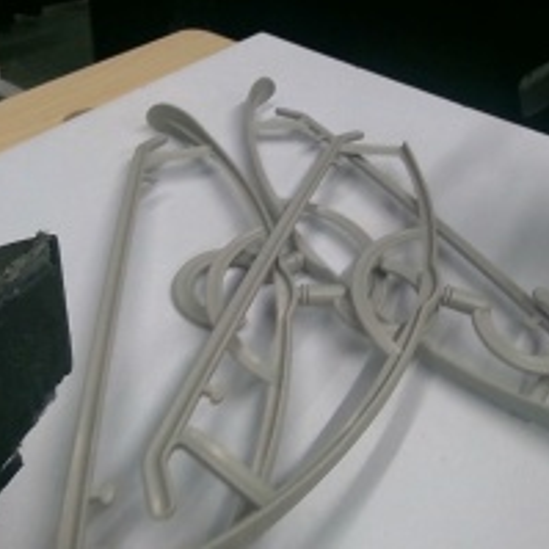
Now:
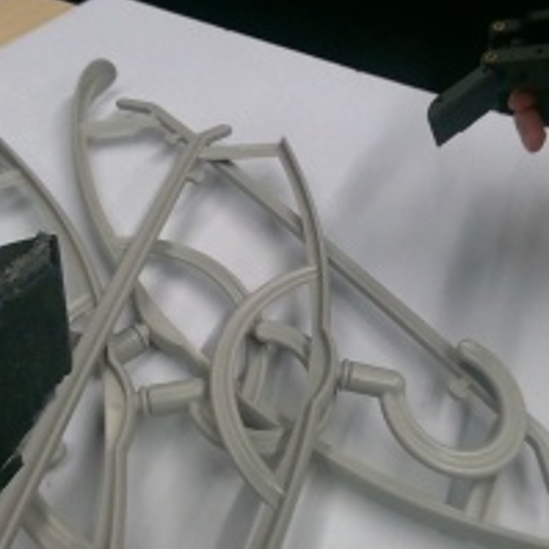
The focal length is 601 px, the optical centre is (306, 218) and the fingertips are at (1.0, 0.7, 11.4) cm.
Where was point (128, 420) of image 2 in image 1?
[292, 304]
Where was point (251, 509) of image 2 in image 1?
[376, 370]
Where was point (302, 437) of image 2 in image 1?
[412, 330]
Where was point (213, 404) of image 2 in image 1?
[353, 299]
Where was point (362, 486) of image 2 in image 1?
[454, 375]
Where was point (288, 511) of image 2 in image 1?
[400, 370]
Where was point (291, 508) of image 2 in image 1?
[401, 370]
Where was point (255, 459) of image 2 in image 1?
[382, 331]
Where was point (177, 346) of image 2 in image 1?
[324, 269]
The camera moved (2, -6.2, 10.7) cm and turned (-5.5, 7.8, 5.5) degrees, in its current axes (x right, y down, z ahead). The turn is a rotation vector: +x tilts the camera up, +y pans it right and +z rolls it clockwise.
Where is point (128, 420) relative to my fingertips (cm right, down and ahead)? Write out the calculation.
In image 1: (292, 304)
Lens distortion: small
Without the rotation = (292, 304) rotated by (5.5, -7.8, -5.5) degrees = (216, 251)
Parallax in y = 251 − 420 = -169 px
Pixels from centre = 251 − 218 = 33 px
Depth = (focal length × move down − pixels from centre × move ahead) / parallax = (601 × (-6.2) − 33 × 10.7) / (-169) = (-3726.2 − 353.1) / (-169) = -4079.3 / (-169) = 24.1 cm
Right of the camera = (x − centre x) × depth / focal length = (128 − 306) × 24.1 / 601 = -7.1 cm
Down from the camera = (y − centre y) × depth / focal length = (420 − 218) × 24.1 / 601 = 8.1 cm
From the fingertips = (right, down, depth) − fingertips = (-7.1, 8.1, 24.1) − (1.0, 0.7, 11.4) = (-8.1, 7.4, 12.7) cm
Is that point where the fingertips would close? no
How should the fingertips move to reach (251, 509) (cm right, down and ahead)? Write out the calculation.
In image 1: (376, 370)
Lens distortion: small
Without the rotation = (376, 370) rotated by (5.5, -7.8, -5.5) degrees = (305, 306)
Parallax in y = 306 − 509 = -203 px
Pixels from centre = 306 − 218 = 88 px
Depth = (focal length × move down − pixels from centre × move ahead) / parallax = (601 × (-6.2) − 88 × 10.7) / (-203) = (-3726.2 − 941.6) / (-203) = -4667.8 / (-203) = 23.0 cm
Right of the camera = (x − centre x) × depth / focal length = (251 − 306) × 23.0 / 601 = -2.1 cm
Down from the camera = (y − centre y) × depth / focal length = (509 − 218) × 23.0 / 601 = 11.1 cm
From the fingertips = (right, down, depth) − fingertips = (-2.1, 11.1, 23.0) − (1.0, 0.7, 11.4) = (-3.1, 10.4, 11.6) cm
Is that point where the fingertips would close? no
